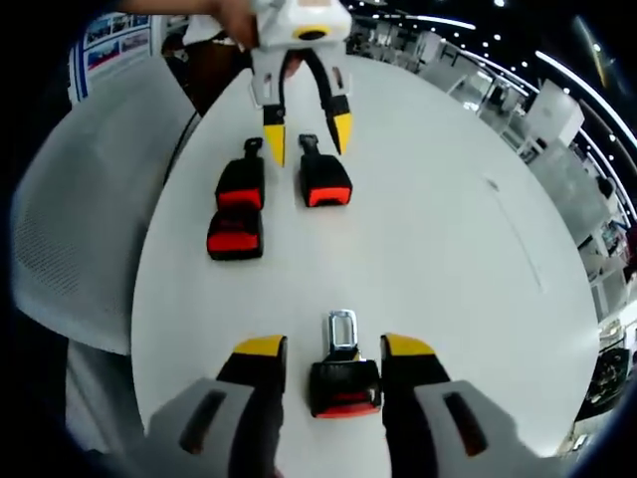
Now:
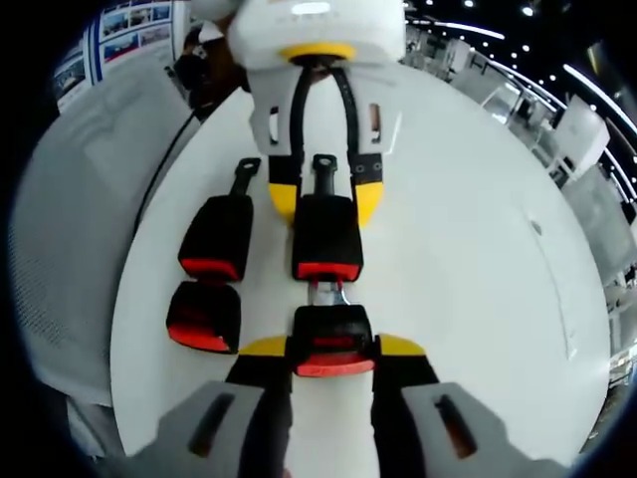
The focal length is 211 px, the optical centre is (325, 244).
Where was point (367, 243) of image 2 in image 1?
hidden
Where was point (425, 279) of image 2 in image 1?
[394, 207]
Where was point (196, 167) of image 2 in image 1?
[209, 146]
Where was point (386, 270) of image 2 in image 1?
[365, 201]
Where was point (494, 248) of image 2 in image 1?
[451, 193]
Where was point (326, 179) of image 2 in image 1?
[316, 146]
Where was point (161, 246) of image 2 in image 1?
[188, 199]
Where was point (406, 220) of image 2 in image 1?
[376, 172]
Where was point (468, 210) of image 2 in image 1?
[427, 167]
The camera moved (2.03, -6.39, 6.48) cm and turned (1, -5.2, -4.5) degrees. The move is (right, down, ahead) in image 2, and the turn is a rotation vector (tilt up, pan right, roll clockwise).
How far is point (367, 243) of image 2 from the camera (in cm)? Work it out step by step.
In image 1: hidden, so can't triangulate
Estimated depth ≈ 18.5 cm
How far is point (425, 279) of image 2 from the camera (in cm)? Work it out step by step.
In image 1: (394, 207)
Lens distortion: too large to triangulate
Estimated depth ≈ 17.1 cm
